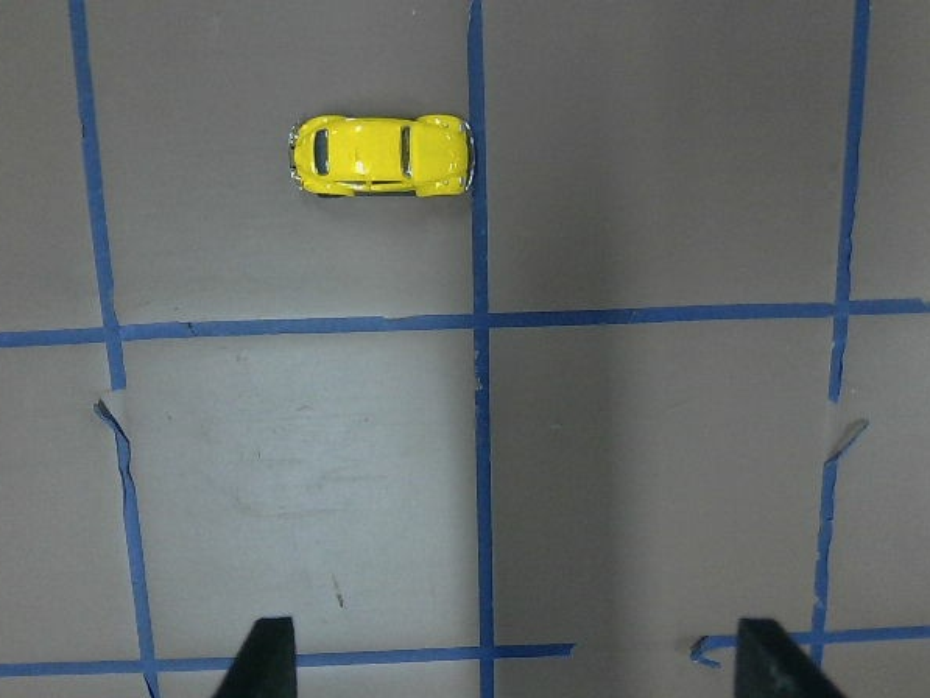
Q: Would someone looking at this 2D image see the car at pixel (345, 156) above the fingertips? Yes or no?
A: yes
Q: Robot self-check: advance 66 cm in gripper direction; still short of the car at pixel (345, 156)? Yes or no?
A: no
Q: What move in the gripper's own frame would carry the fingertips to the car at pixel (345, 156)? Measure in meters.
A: 0.078 m to the left / 0.160 m up / 0.291 m forward
